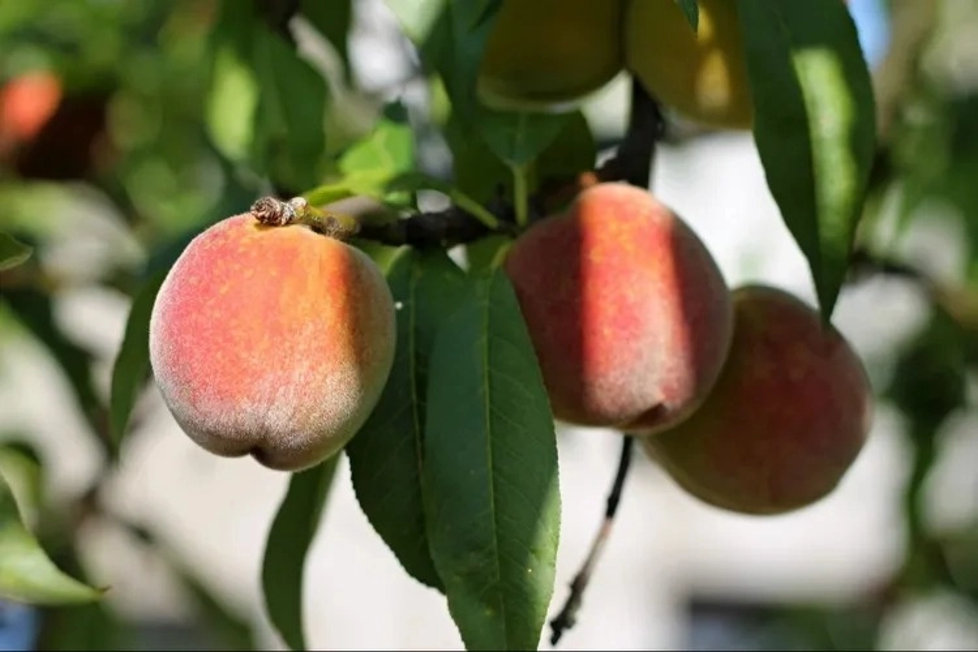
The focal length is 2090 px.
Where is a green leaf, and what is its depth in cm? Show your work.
Location: (406, 411)
Edge pixels: (406, 570), (421, 252)
Span in the image = sqrt((421 - 406)**2 + (570 - 252)**2) = 318 px
True span ~ 8.4 cm
Distance from the camera = focal length * true span / span in the image = 2090 * 8.4 / 318 = 55.2 cm
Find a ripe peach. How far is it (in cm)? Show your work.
Location: (273, 342)
Edge pixels: (207, 230), (335, 451)
Span in the image = sqrt((335 - 207)**2 + (451 - 230)**2) = 255 px
True span ~ 6.3 cm
Distance from the camera = focal length * true span / span in the image = 2090 * 6.3 / 255 = 51.6 cm
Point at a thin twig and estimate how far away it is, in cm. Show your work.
Location: (595, 547)
Edge pixels: (556, 643), (634, 437)
Span in the image = sqrt((634 - 556)**2 + (643 - 437)**2) = 220 px
True span ~ 6.5 cm
Distance from the camera = focal length * true span / span in the image = 2090 * 6.5 / 220 = 61.8 cm
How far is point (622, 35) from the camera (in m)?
0.623
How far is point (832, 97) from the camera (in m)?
0.559
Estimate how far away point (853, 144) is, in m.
0.556
